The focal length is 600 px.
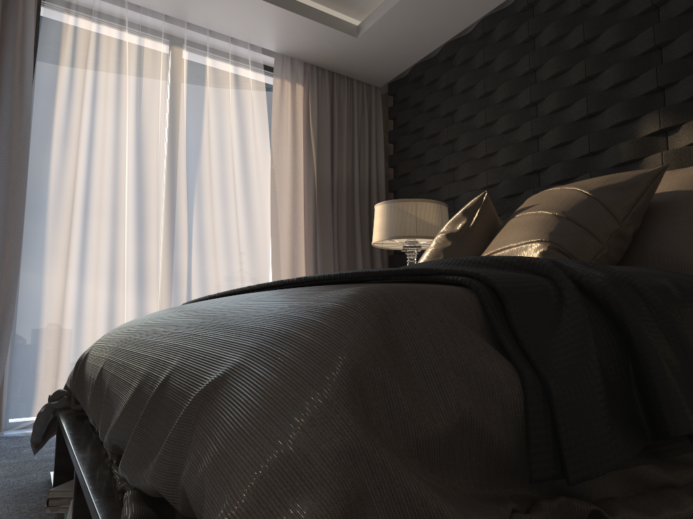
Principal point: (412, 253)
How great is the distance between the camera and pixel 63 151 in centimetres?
330

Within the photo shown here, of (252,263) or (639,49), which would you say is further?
(252,263)

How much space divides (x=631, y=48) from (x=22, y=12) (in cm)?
319

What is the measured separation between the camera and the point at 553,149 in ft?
10.6

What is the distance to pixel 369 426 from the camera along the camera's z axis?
1.79ft

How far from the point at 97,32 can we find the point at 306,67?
55.7 inches

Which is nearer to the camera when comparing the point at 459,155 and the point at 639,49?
the point at 639,49

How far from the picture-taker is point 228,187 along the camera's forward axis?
12.9 feet

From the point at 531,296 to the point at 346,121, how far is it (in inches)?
160

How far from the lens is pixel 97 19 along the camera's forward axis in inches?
139

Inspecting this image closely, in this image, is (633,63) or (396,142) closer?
(633,63)

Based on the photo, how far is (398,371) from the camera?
60 cm

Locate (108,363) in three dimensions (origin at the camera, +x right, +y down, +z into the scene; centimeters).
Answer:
(-65, 23, 127)

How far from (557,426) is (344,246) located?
385 cm

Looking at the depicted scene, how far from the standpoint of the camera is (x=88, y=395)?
1.45m

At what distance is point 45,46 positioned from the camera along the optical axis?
3.29 m

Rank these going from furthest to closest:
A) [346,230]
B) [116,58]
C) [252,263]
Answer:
[346,230] → [252,263] → [116,58]

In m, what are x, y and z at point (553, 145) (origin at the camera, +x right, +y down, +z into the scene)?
(0.76, -0.58, 3.21)

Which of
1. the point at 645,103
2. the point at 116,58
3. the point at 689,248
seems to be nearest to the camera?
the point at 689,248

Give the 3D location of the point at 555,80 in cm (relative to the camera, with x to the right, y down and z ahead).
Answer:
(79, -95, 327)

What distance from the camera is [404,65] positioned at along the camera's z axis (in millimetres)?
4483

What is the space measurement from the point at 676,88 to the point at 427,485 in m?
2.57

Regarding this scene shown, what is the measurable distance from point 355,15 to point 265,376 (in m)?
3.95
